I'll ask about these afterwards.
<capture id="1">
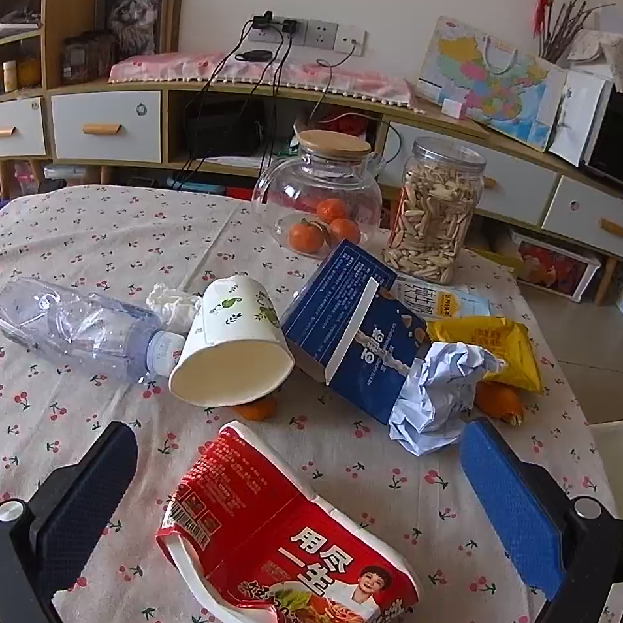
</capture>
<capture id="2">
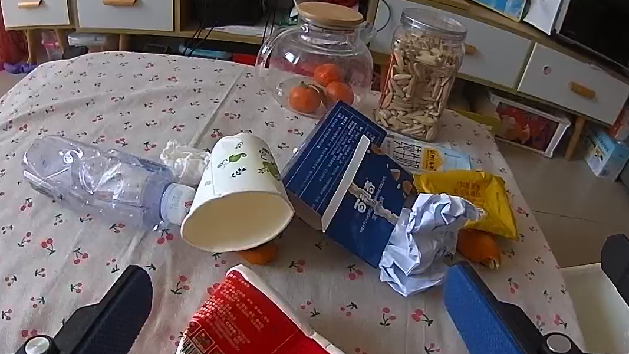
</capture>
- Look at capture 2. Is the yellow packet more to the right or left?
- Right.
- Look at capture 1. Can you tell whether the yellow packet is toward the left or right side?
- Right.
